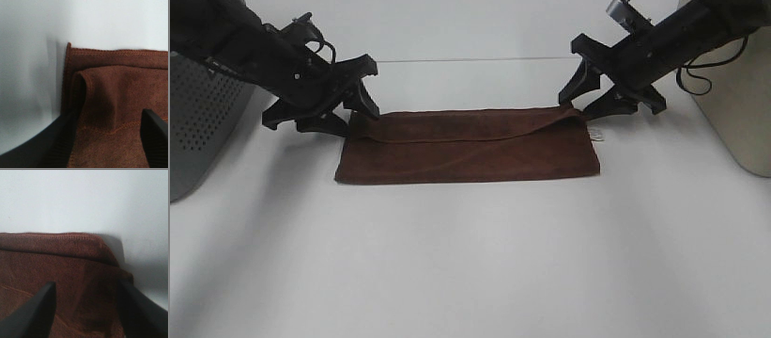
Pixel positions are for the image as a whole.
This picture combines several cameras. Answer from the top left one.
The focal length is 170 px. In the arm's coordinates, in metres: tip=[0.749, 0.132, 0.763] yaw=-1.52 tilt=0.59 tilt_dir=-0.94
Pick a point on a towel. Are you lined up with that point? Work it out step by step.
Towel: pixel (137, 91)
Spot straight below the gripper: (98, 115)
Offset right in the image ≈ 0.052 m
Offset up in the image ≈ 0.014 m
Image right, in the arm's axes = (cos(yaw), sin(yaw)) = (cos(-1.52), sin(-1.52)) = (0.051, -0.999)
Image up, in the arm's axes = (-sin(yaw), cos(yaw)) = (0.999, 0.051)
Move = offset right × image right + offset up × image up = 0.052 × (0.051, -0.999) + 0.014 × (0.999, 0.051) = (0.017, -0.051) m
Target = tip + move = (0.749, 0.132) + (0.017, -0.051) = (0.766, 0.081) m
Length of the move = √(0.017² + (-0.051)²) = 0.054 m
Lined up (within 0.02 m)? 0.054 ≥ 0.02, so no
